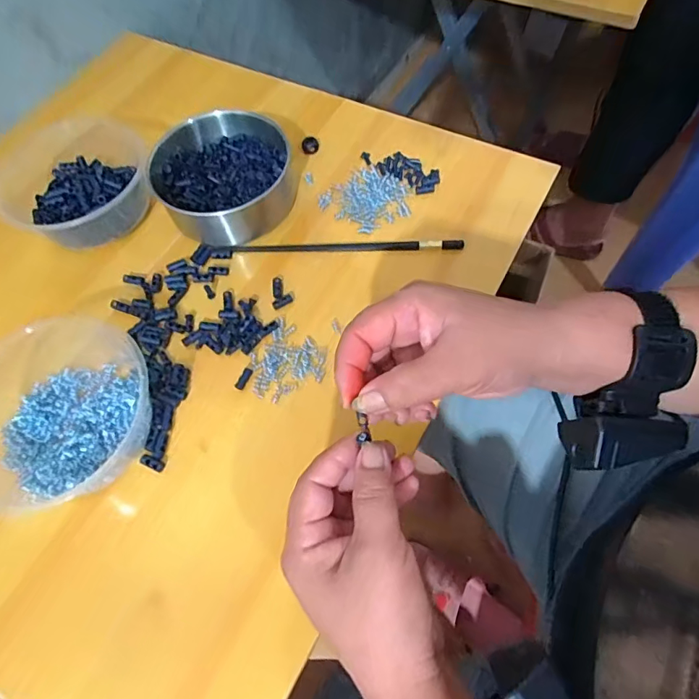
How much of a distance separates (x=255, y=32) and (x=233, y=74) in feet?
0.982

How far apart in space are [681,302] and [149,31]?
0.702 metres

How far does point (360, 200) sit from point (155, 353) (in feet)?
0.776

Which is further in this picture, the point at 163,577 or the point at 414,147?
the point at 414,147

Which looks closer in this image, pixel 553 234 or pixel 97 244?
pixel 97 244

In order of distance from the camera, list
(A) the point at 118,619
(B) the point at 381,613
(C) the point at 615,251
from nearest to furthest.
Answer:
(B) the point at 381,613
(A) the point at 118,619
(C) the point at 615,251

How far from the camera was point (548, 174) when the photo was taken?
0.462 m

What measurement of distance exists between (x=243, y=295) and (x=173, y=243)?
9.3cm

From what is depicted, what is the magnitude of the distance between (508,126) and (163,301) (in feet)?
3.067

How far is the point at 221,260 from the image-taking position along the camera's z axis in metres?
0.436

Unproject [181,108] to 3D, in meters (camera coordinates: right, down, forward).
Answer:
(-0.185, -0.264, 0.516)

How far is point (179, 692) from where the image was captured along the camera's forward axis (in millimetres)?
294

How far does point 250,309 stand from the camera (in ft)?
1.348

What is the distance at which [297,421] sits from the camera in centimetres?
37.1

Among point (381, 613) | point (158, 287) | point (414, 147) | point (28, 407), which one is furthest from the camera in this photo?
point (414, 147)

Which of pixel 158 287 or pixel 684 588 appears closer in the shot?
pixel 684 588

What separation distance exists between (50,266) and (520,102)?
0.971 meters

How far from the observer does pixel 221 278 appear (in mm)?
428

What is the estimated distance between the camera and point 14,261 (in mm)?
436

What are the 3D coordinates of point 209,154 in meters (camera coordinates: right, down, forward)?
(-0.140, -0.195, 0.471)

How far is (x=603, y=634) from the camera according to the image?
0.242 metres

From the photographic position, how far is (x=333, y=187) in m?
0.466

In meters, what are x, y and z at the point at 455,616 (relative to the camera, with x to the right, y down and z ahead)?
(0.151, 0.381, 0.671)
